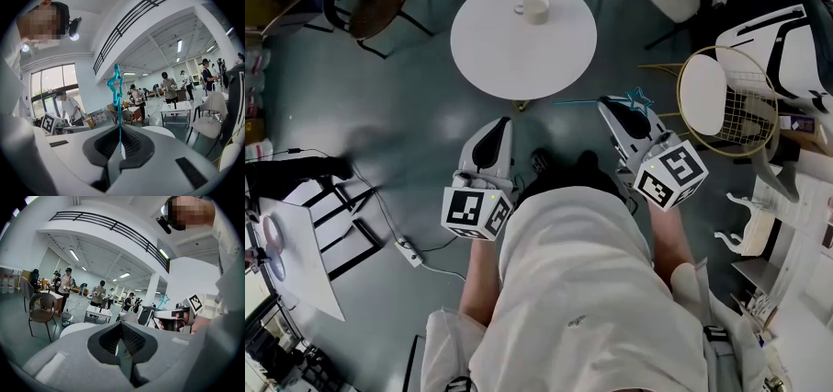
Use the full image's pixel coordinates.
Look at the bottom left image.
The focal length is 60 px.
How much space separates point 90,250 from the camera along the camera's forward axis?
7.227ft

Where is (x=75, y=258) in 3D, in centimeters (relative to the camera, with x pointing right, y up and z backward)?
(-250.3, 193.6, -243.2)

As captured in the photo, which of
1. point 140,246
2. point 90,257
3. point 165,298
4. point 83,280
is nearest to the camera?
point 140,246

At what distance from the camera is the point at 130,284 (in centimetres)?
468.4

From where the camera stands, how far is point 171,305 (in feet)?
6.29

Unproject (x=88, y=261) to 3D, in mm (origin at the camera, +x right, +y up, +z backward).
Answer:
(-2233, 2186, -3376)

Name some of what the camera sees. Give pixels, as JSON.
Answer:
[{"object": "star", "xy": [165, 298]}]

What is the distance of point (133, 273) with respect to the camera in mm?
3358

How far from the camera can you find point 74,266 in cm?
399.5

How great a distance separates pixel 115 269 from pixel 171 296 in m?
3.42

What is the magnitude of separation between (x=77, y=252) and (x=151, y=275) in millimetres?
4253

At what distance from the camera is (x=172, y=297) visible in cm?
195.8

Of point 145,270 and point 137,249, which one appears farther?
point 145,270

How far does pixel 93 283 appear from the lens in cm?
470.6

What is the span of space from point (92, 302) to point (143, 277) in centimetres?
305.1

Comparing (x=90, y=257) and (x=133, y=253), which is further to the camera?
(x=90, y=257)

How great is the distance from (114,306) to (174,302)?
136.55 inches

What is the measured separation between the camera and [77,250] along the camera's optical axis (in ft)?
7.46
